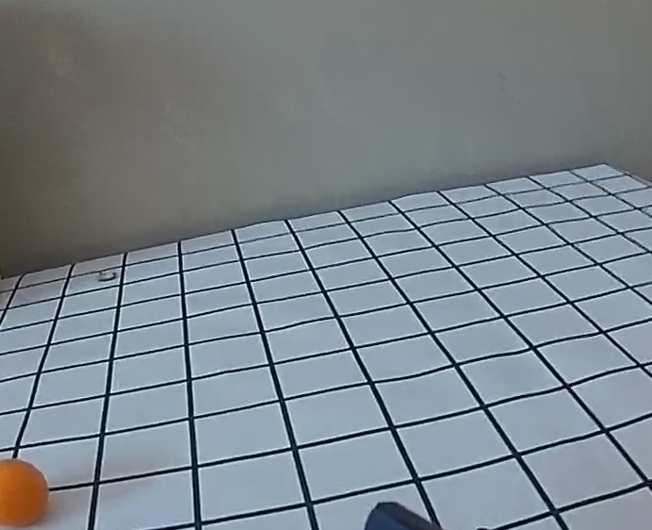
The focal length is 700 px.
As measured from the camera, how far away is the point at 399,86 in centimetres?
60.0

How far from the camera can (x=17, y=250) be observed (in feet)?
1.875

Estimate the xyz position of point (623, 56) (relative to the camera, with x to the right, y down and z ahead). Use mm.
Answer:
(303, -207, 634)

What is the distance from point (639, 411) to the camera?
1.008ft

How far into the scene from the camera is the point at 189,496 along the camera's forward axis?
28.7 centimetres

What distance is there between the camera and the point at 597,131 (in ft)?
2.146

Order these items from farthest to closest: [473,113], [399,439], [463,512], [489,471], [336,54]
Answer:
[473,113] > [336,54] > [399,439] > [489,471] > [463,512]

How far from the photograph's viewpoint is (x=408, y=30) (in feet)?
1.921

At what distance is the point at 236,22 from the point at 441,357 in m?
0.333

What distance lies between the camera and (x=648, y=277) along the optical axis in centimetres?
43.0

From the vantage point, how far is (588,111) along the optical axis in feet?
2.114

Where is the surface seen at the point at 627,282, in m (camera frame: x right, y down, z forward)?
(0.198, 0.006, 0.428)

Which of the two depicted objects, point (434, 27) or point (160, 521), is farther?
point (434, 27)

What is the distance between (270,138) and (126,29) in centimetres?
15.0

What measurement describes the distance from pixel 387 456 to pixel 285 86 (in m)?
0.367

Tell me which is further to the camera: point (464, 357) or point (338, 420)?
point (464, 357)

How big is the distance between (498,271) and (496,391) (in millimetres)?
142

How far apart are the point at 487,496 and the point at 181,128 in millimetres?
410

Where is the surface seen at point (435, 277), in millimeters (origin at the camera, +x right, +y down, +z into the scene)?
(73, 7, 466)

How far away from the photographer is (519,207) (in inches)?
22.35

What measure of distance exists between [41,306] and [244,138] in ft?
0.720

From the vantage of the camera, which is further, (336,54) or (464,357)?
(336,54)

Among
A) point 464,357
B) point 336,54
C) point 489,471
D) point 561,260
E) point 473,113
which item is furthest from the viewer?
point 473,113
